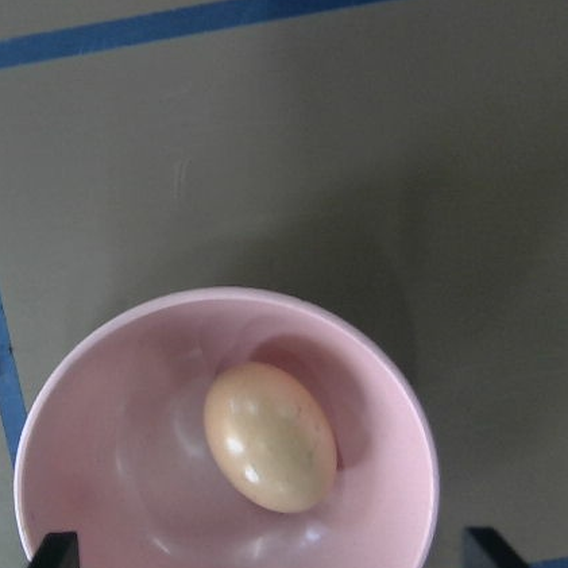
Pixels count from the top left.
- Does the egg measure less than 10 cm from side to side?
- Yes.
